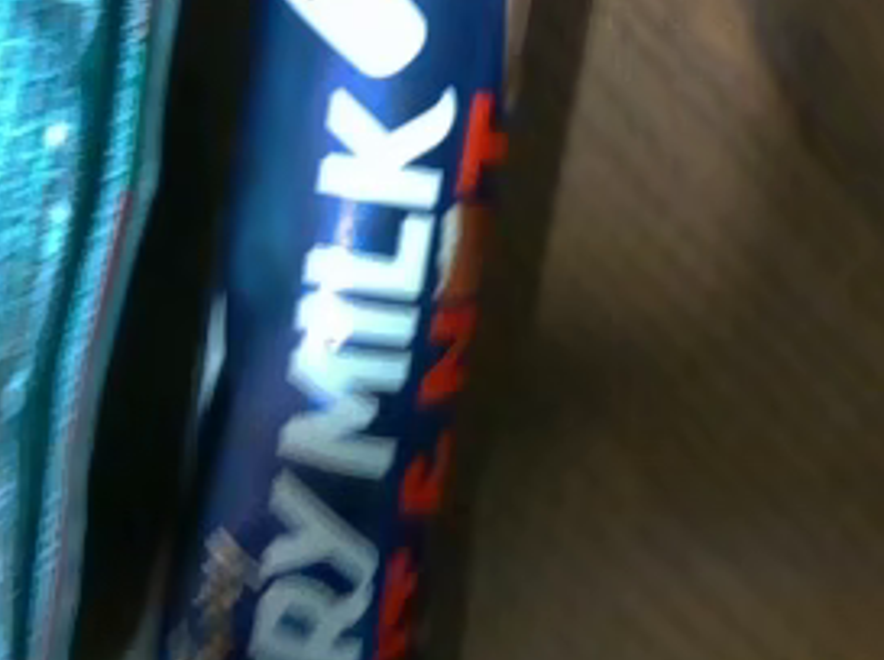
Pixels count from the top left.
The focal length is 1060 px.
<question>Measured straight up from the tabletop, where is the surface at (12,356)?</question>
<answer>23 mm</answer>
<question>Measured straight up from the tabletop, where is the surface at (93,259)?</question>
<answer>20 mm</answer>
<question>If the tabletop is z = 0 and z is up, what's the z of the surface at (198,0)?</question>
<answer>0 mm</answer>
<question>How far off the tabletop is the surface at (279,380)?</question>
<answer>27 mm</answer>
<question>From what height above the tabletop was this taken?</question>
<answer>113 mm</answer>
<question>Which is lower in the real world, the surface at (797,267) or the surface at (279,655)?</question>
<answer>the surface at (797,267)</answer>
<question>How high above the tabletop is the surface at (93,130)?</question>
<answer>21 mm</answer>
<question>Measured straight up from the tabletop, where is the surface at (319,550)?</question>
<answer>28 mm</answer>
